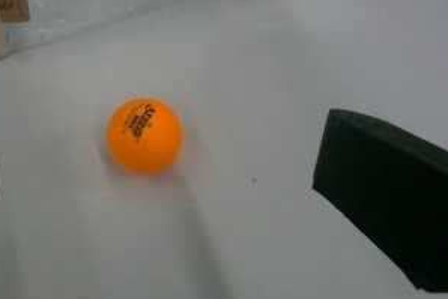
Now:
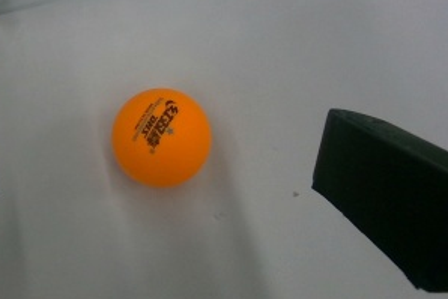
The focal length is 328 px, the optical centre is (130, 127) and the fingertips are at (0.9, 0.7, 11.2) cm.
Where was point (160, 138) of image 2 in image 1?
[143, 131]
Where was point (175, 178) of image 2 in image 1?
[155, 162]
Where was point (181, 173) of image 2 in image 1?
[159, 158]
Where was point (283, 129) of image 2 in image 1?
[242, 131]
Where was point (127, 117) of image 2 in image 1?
[117, 119]
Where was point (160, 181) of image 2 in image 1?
[144, 165]
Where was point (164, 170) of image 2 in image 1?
[146, 155]
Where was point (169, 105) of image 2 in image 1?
[148, 108]
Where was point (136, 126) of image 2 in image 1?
[124, 124]
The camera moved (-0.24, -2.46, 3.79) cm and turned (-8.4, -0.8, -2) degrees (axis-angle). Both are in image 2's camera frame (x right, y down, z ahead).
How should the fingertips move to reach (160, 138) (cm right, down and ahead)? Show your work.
Same point in image 1: (143, 131)
Lens distortion: small
Corrected for the turn = (143, 131) rotated by (8.4, 0.8, 2) degrees = (148, 83)
Shift in y = 83 - 138 = -55 px
Pixels from centre = 83 - 127 = -44 px
Depth = (focal length · move down - pixels from centre · move ahead) / shift = (328 · (-2.46) - (-44) · 3.79) / (-55) = (-806.88 - (-166.76)) / (-55) = -640.12 / (-55) = 11.6 cm
Right of the camera = (x - centre x) · depth / focal length = (160 - 130) · 11.6 / 328 = 1.1 cm
Down from the camera = (y - centre y) · depth / focal length = (138 - 127) · 11.6 / 328 = 0.4 cm
From the fingertips = (right, down, depth) - fingertips = (1.1, 0.4, 11.6) - (0.9, 0.7, 11.2) = (0.2, -0.3, 0.4) cm
Would the fingertips close on that exact spot? yes
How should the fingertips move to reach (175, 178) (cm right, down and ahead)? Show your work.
Same point in image 1: (155, 162)
Lens distortion: small
Corrected for the turn = (155, 162) rotated by (8.4, 0.8, 2) degrees = (159, 115)
Shift in y = 115 - 178 = -63 px
Pixels from centre = 115 - 127 = -12 px
Depth = (focal length · move down - pixels from centre · move ahead) / shift = (328 · (-2.46) - (-12) · 3.79) / (-63) = (-806.88 - (-45.48)) / (-63) = -761.4 / (-63) = 12.1 cm
Right of the camera = (x - centre x) · depth / focal length = (175 - 130) · 12.1 / 328 = 1.7 cm
Down from the camera = (y - centre y) · depth / focal length = (178 - 127) · 12.1 / 328 = 1.9 cm
From the fingertips = (right, down, depth) - fingertips = (1.7, 1.9, 12.1) - (0.9, 0.7, 11.2) = (0.8, 1.2, 0.9) cm
Would the fingertips close on that exact spot? maybe
